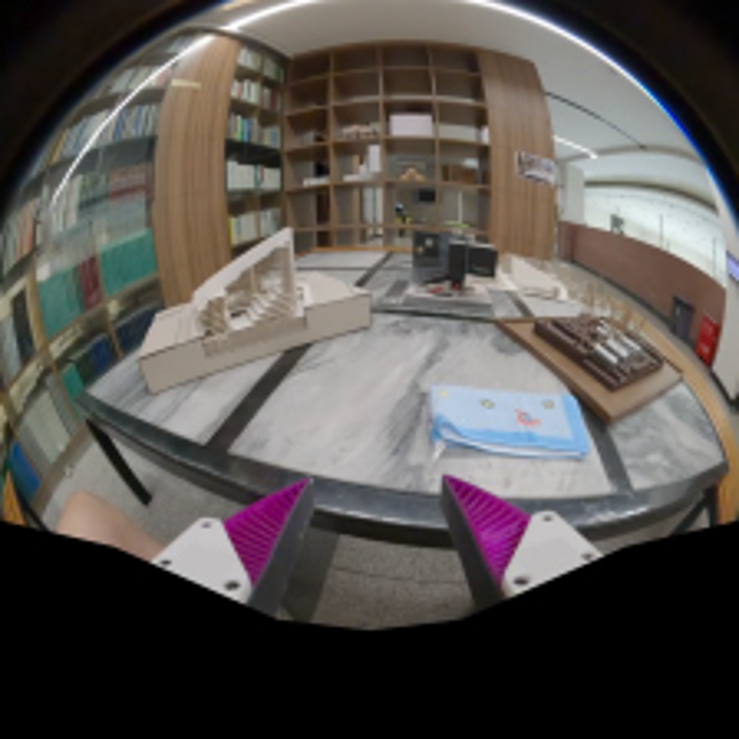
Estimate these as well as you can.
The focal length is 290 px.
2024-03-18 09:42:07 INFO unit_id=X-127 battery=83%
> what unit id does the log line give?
X-127
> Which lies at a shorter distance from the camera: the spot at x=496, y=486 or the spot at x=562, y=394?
The spot at x=496, y=486 is closest.
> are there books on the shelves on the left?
yes, lots of them
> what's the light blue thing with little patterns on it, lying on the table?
a folded cloth, maybe a towel
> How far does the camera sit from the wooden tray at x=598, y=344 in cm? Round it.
Maybe 53 centimeters.
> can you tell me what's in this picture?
a fisheye view from a gripper facing a grey marbled table with architectural-looking models and a folded light blue cloth on it, with bookshelves behind.
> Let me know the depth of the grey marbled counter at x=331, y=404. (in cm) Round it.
It's 45 centimeters away.
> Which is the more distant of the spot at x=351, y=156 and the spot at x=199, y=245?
The spot at x=351, y=156 lies farther out.
